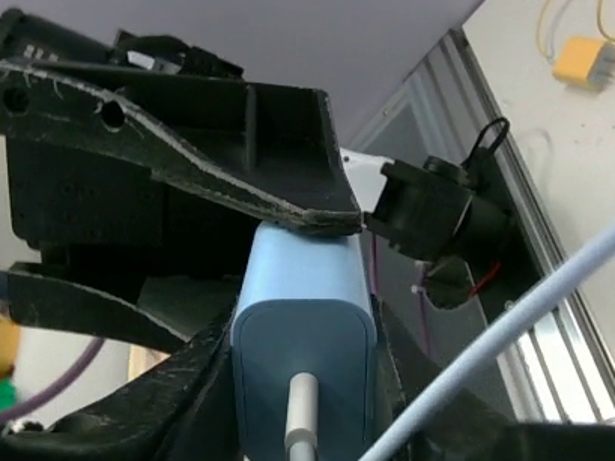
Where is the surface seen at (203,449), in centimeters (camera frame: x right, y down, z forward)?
(-1.4, 2.9, 7.9)

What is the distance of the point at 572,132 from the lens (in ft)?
1.793

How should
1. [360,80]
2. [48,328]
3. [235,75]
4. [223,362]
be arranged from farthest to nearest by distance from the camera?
1. [360,80]
2. [235,75]
3. [48,328]
4. [223,362]

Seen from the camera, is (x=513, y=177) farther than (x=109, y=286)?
Yes

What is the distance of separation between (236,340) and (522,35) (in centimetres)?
63.1

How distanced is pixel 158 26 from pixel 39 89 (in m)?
0.562

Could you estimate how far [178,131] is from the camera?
18.6 centimetres

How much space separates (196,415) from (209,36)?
0.692 metres

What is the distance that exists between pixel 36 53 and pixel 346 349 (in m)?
0.217

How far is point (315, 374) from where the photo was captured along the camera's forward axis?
11.0 cm

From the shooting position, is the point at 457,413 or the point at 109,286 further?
the point at 109,286

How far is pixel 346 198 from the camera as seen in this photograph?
0.140 m

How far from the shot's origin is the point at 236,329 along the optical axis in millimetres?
108

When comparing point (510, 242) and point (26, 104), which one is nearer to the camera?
point (26, 104)

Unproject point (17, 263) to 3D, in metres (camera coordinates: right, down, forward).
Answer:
(-0.100, 0.012, 0.208)

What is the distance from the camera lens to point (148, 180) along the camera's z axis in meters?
0.202

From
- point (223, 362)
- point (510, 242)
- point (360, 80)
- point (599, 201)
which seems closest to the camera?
point (223, 362)

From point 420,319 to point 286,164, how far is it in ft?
1.690

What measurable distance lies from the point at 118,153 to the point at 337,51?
62.3 cm

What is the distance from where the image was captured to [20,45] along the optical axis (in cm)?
25.7

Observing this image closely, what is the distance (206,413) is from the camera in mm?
83

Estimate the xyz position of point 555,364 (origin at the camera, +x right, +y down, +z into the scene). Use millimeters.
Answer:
(212, 115, 494)

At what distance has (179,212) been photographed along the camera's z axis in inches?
8.20
